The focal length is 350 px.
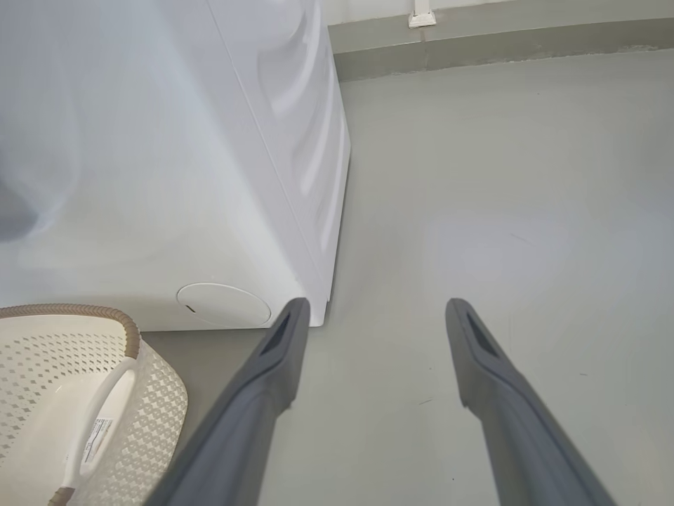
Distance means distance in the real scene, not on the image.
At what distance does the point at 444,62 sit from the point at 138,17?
0.787 metres

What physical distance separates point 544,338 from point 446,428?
0.155 metres

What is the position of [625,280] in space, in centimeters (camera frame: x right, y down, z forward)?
(36.0, 3.5, 39.2)

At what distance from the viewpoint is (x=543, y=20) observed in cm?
73.2

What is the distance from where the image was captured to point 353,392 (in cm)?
39.9

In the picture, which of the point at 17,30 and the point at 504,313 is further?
the point at 504,313

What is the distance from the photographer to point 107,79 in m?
0.209

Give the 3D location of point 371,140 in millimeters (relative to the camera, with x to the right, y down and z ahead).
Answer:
(72, -226, 688)

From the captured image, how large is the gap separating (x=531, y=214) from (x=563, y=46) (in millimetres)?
533

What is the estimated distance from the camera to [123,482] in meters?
0.318

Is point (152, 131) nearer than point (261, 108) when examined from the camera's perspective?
Yes

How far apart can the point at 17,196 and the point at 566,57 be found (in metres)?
1.000

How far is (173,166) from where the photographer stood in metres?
0.256

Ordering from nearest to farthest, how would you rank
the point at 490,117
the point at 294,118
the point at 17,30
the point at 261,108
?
1. the point at 17,30
2. the point at 261,108
3. the point at 294,118
4. the point at 490,117

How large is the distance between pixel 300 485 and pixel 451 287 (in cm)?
28.8

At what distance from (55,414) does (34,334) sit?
126 mm

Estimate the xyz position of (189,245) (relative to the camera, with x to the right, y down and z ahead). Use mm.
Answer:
(-135, -7, 329)

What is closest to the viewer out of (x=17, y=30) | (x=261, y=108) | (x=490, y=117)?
(x=17, y=30)

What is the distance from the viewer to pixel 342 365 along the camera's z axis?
421 millimetres

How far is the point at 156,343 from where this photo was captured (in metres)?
0.504

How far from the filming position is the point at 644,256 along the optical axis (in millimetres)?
404

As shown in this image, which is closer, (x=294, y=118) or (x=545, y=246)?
(x=294, y=118)

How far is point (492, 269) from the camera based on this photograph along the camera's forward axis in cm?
44.9
